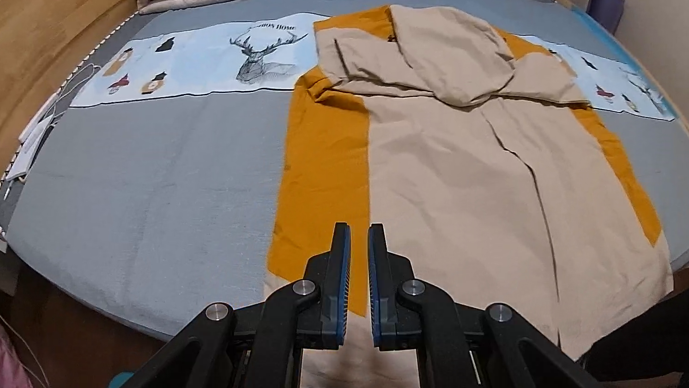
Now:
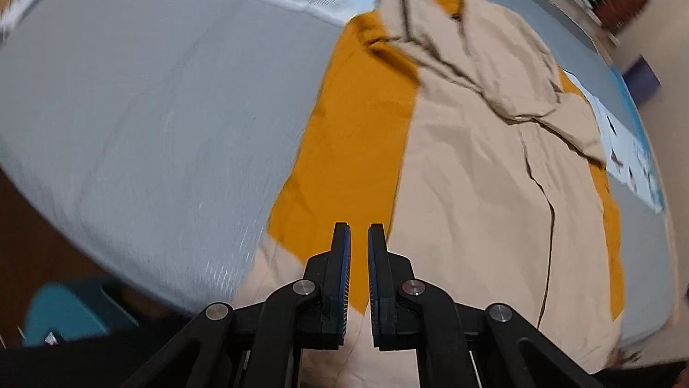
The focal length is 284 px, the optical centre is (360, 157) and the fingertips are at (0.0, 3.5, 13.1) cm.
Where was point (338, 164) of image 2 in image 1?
[309, 203]
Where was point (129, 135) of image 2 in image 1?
[150, 229]
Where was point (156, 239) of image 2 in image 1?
[186, 299]
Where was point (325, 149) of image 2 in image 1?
[298, 195]
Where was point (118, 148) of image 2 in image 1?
[144, 241]
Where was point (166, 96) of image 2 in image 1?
[169, 193]
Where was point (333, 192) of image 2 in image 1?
[310, 225]
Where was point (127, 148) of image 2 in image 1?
[150, 239]
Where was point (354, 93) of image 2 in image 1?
[313, 142]
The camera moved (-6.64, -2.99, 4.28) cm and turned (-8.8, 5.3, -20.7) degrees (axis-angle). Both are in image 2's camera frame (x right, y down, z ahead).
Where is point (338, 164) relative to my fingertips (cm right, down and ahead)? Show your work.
Match in image 1: (309, 203)
Lens distortion: small
Corrected for the turn = (309, 203) rotated by (8.8, -5.3, 20.7) degrees = (277, 134)
Parallax in x = 277 − 338 = -61 px
Pixels from centre = 277 − 360 = -83 px
Depth = (focal length × move right − pixels from centre × move ahead) ÷ parallax = (284 × (-6.64) − (-83) × 4.28) ÷ (-61) = (-1885.76 − (-355.24)) ÷ (-61) = -1530.52 ÷ (-61) = 25.1 cm
Right of the camera = (x − centre x) × depth ÷ focal length = (338 − 360) × 25.1 ÷ 284 = -1.9 cm
Down from the camera = (y − centre y) × depth ÷ focal length = (164 − 157) × 25.1 ÷ 284 = 0.6 cm
From the fingertips = (right, down, depth) − fingertips = (-1.9, 0.6, 25.1) − (0.0, 3.5, 13.1) = (-1.9, -2.9, 12.0) cm
Is that point where the fingertips would close? no
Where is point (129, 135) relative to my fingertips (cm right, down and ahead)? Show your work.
Match in image 1: (150, 229)
Lens distortion: too large to triangulate
Depth ≈ 21.0 cm
Right of the camera ≈ -22.6 cm
Down from the camera ≈ -2.2 cm
From the fingertips = (right, down, depth) − fingertips = (-22.6, -2.2, 21.0) − (0.0, 3.5, 13.1) = (-22.6, -5.7, 7.9) cm
Is that point where the fingertips would close? no
